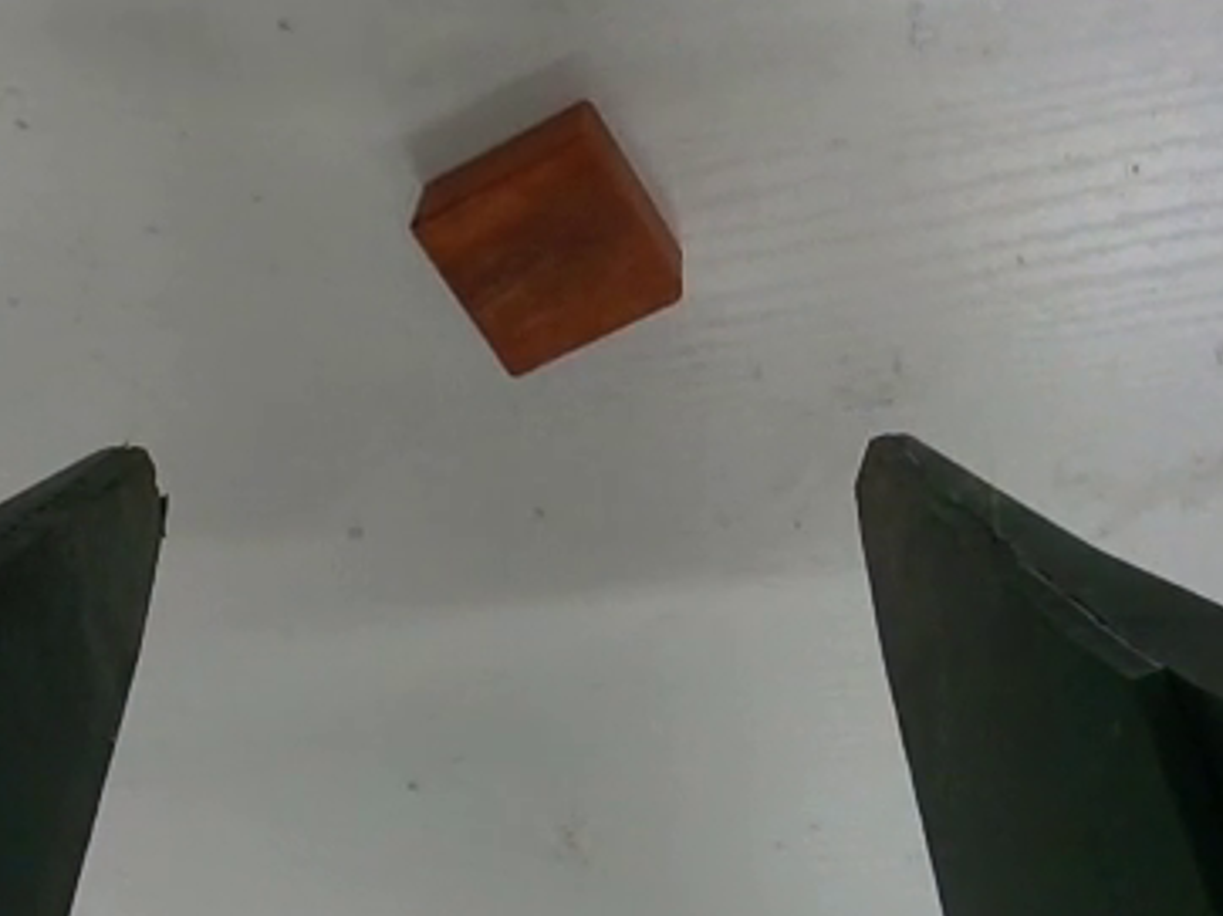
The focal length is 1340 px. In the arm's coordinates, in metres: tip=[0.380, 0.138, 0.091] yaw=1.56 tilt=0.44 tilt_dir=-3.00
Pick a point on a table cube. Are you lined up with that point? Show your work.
Table cube: pixel (548, 238)
Going straight down, the gripper lands at: (542, 287)
Gap right in the picture ≈ 0.001 m
Gap up in the picture ≈ 0.008 m
Picture right, in the arm's axes = (cos(yaw), sin(yaw)) = (cos(1.56), sin(1.56)) = (0.011, 1.000)
Picture up, in the arm's axes = (-sin(yaw), cos(yaw)) = (-1.000, 0.011)
Move = gap right * picture right + gap up * picture up = 0.001 * (0.011, 1.000) + 0.008 * (-1.000, 0.011) = (-0.008, 0.001) m
New position = tip + move = (0.380, 0.138) + (-0.008, 0.001) = (0.372, 0.139) m
Distance to move = sqrt((-0.008)^2 + 0.001^2) = 0.008 m
Lined up (within 0.02 m)? 0.008 < 0.02, so yes
